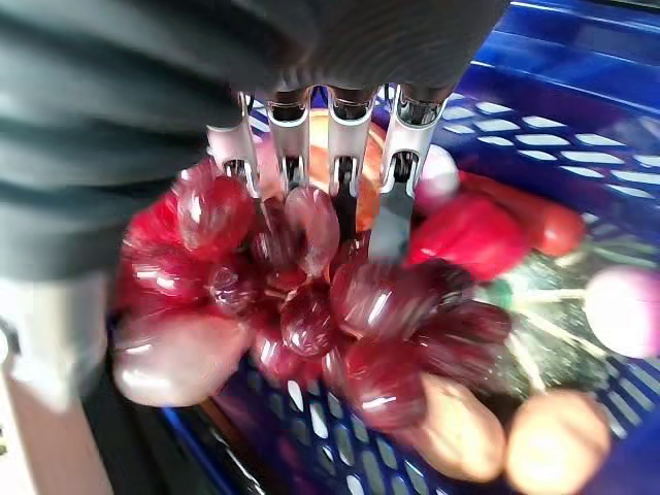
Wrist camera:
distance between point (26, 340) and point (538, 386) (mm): 370
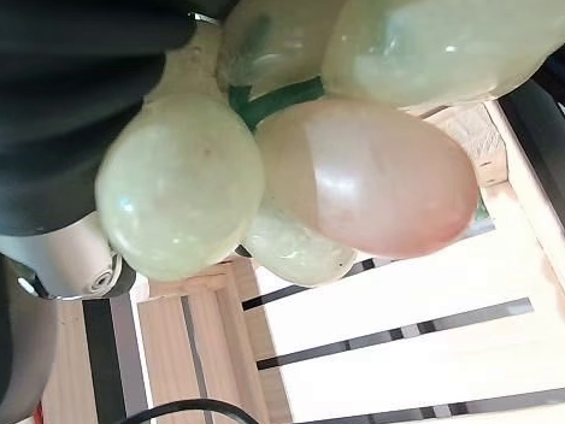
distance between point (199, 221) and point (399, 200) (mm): 36
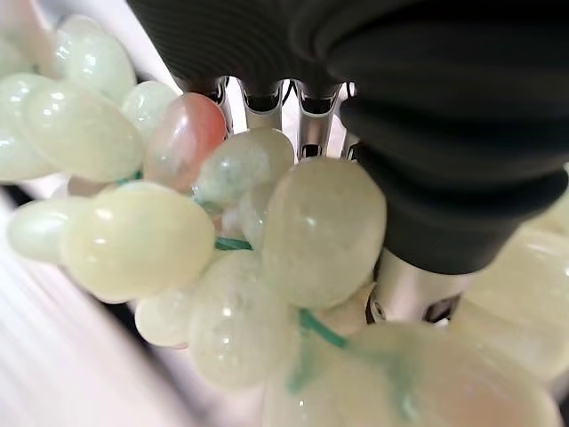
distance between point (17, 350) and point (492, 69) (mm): 209
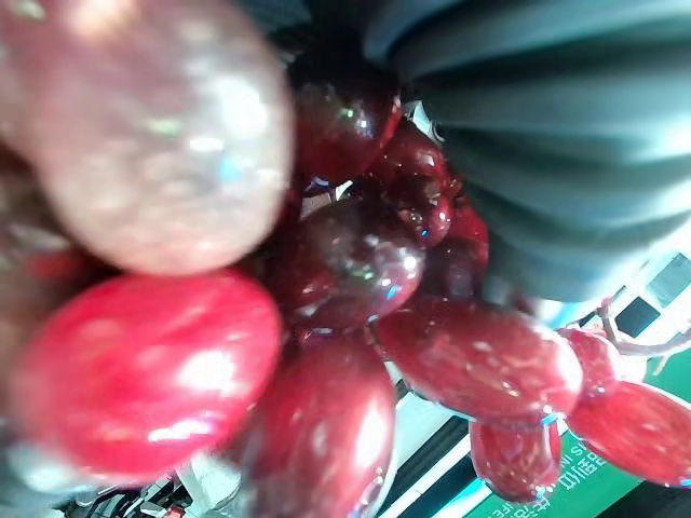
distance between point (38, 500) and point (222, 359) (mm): 42
